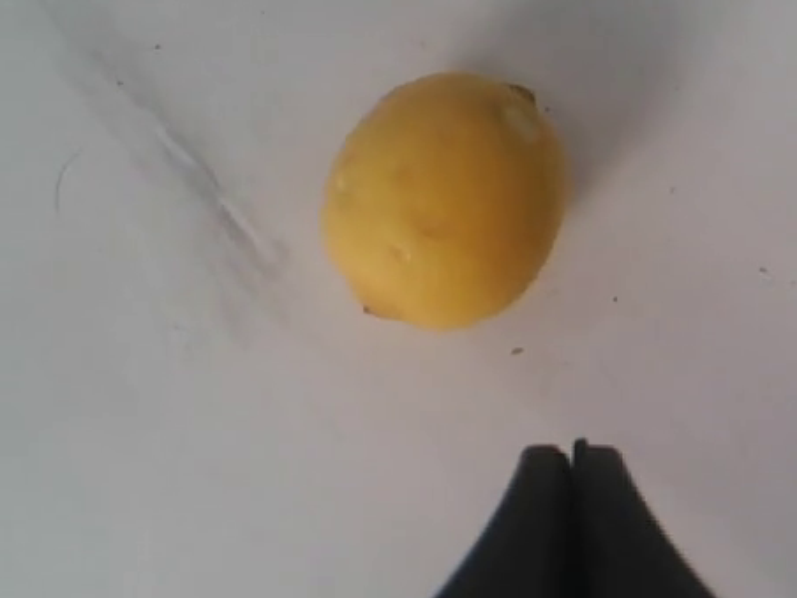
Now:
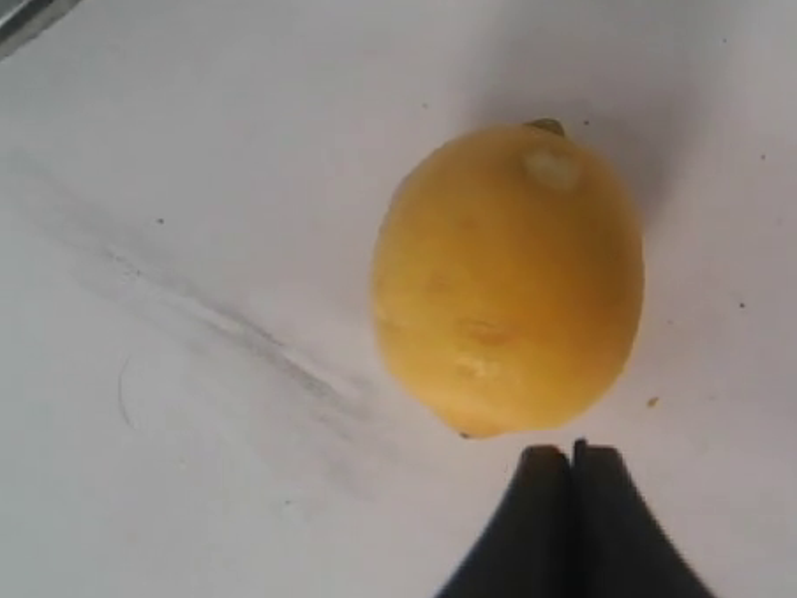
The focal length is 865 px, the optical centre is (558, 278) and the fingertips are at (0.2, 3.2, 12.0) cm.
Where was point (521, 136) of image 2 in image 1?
[502, 91]
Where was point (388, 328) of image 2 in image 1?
[344, 197]
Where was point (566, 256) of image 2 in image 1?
[510, 191]
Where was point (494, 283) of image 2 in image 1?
[447, 189]
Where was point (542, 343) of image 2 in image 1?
[467, 250]
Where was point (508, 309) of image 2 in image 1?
[450, 213]
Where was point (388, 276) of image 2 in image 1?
[359, 156]
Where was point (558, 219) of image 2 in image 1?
[513, 161]
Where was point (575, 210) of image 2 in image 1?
[529, 160]
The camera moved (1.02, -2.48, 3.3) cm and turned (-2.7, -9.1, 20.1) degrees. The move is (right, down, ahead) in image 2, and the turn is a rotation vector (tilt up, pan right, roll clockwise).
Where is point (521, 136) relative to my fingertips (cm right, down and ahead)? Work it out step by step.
In image 1: (502, 91)
Lens distortion: small
With the camera's turn undone = (502, 91) rotated by (2.7, 9.1, -20.1) degrees = (568, 56)
Disparity in y = 56 − 136 = -80 px
Pixels from centre = 56 − 278 = -222 px
Depth = (focal length × move down − pixels from centre × move ahead) / disparity = (865 × (-2.48) − (-222) × 3.3) / (-80) = (-2145.2 − (-732.6)) / (-80) = -1412.6 / (-80) = 17.7 cm
Right of the camera = (x − centre x) × depth / focal length = (521 − 558) × 17.7 / 865 = -0.8 cm
Down from the camera = (y − centre y) × depth / focal length = (136 − 278) × 17.7 / 865 = -2.9 cm
From the fingertips = (right, down, depth) − fingertips = (-0.8, -2.9, 17.7) − (0.2, 3.2, 12.0) = (-1.0, -6.1, 5.7) cm
Between the fingers? no
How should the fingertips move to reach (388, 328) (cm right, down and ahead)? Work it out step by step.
In image 1: (344, 197)
Lens distortion: small
With the camera's turn undone = (344, 197) rotated by (2.7, 9.1, -20.1) degrees = (461, 213)
Disparity in y = 213 − 328 = -115 px
Pixels from centre = 213 − 278 = -65 px
Depth = (focal length × move down − pixels from centre × move ahead) / disparity = (865 × (-2.48) − (-65) × 3.3) / (-115) = (-2145.2 − (-214.5)) / (-115) = -1930.7 / (-115) = 16.8 cm
Right of the camera = (x − centre x) × depth / focal length = (388 − 558) × 16.8 / 865 = -3.3 cm
Down from the camera = (y − centre y) × depth / focal length = (328 − 278) × 16.8 / 865 = 1.0 cm
From the fingertips = (right, down, depth) − fingertips = (-3.3, 1.0, 16.8) − (0.2, 3.2, 12.0) = (-3.5, -2.2, 4.8) cm
Between the fingers? no
